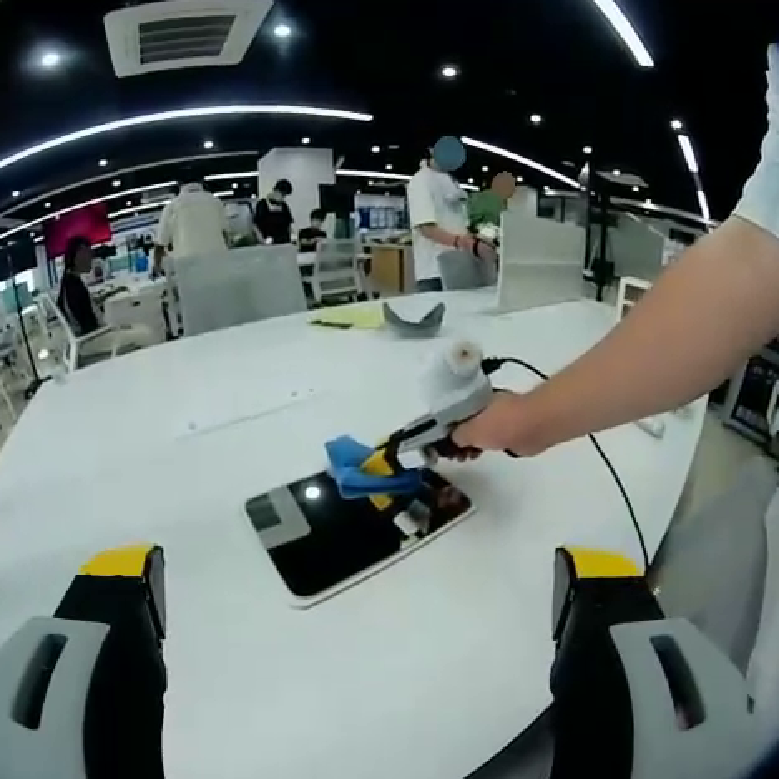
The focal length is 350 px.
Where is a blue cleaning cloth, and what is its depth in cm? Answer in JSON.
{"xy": [347, 454], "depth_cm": 44.6}
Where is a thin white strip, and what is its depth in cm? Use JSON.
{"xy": [291, 110], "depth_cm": 322.8}
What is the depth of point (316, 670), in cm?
22.6
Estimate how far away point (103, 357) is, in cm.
176.7
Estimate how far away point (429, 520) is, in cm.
37.0
